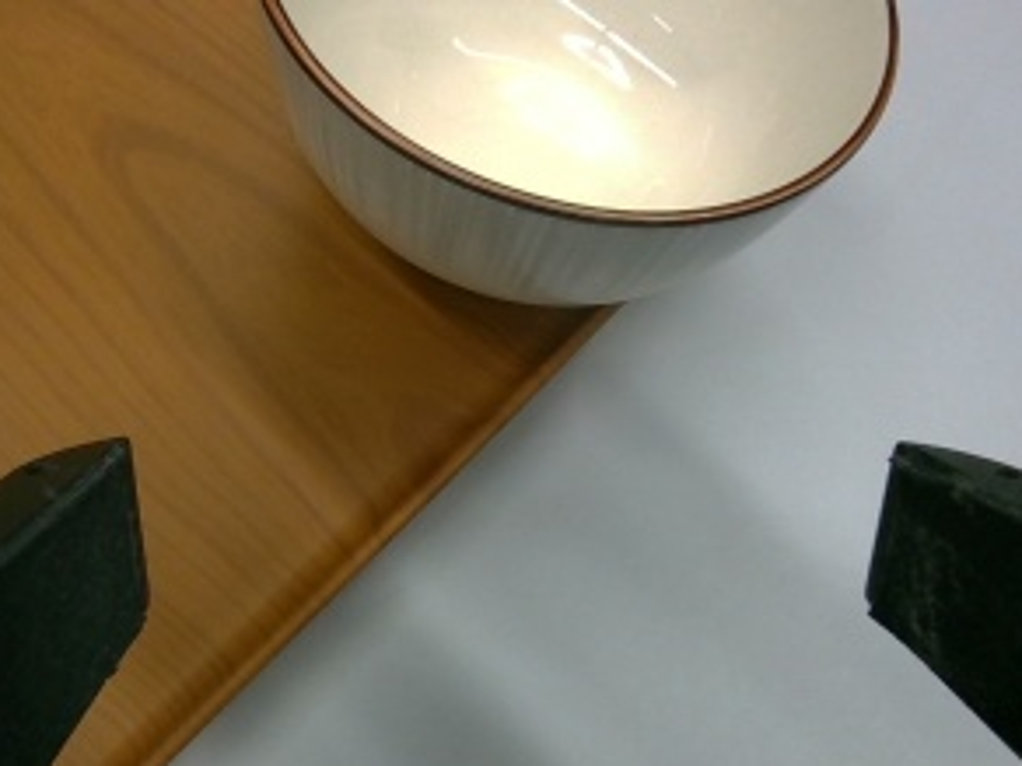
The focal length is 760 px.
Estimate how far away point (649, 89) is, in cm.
18.8
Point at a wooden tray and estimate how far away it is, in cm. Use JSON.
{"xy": [36, 260], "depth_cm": 16.4}
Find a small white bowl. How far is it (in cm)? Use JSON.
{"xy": [561, 145], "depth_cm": 19.2}
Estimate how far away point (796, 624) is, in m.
0.164
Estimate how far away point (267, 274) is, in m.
0.170
